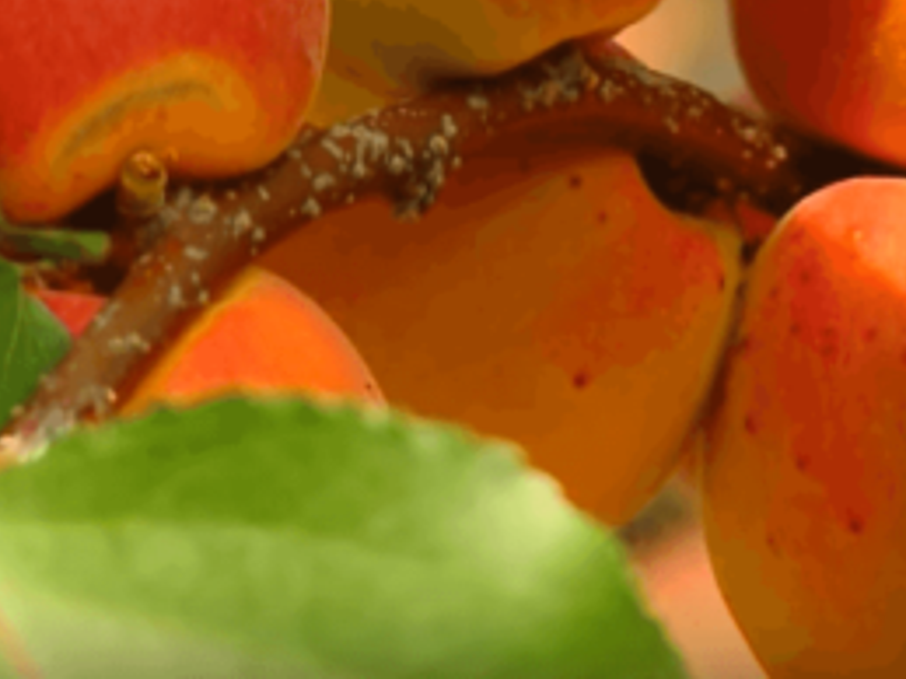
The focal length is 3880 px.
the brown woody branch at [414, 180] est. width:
0.8 cm
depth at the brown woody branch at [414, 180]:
30.8 cm
